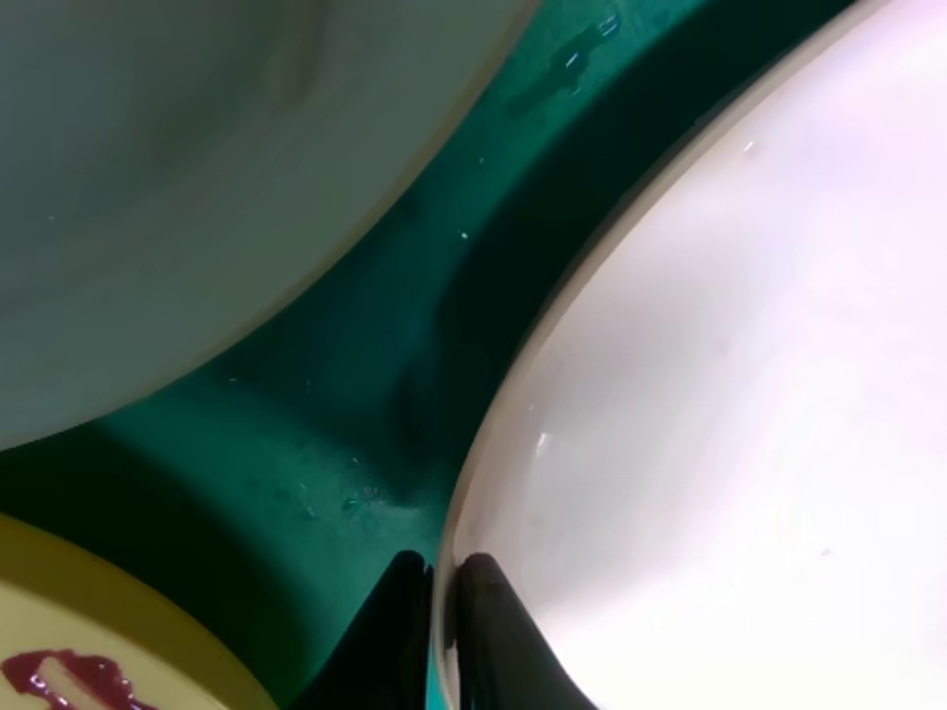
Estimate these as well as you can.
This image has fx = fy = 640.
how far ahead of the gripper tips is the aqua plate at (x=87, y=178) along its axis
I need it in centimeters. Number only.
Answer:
0.6
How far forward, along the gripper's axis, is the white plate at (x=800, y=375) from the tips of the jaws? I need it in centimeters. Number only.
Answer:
2.0
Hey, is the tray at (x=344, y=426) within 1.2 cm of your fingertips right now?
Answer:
Nope.
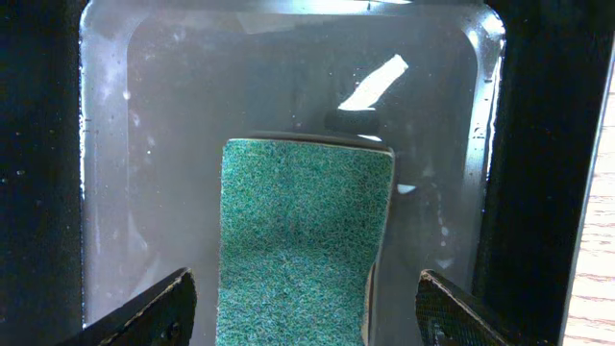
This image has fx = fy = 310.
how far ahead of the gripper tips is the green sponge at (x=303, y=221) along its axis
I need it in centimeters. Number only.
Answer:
1.4
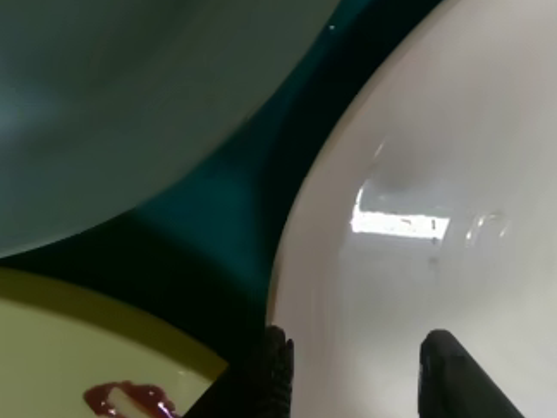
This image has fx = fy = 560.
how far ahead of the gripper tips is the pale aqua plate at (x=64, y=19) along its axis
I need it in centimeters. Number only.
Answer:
2.6
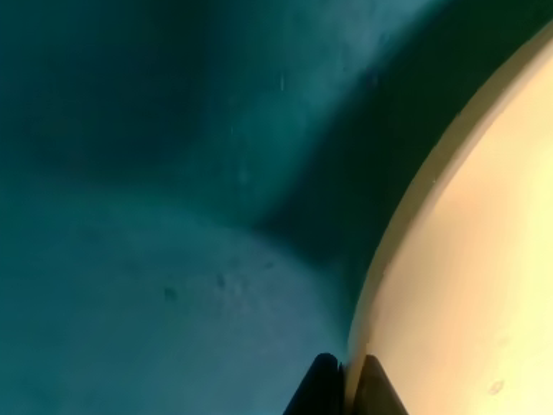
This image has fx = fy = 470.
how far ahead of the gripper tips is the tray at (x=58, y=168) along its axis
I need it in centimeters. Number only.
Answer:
1.6
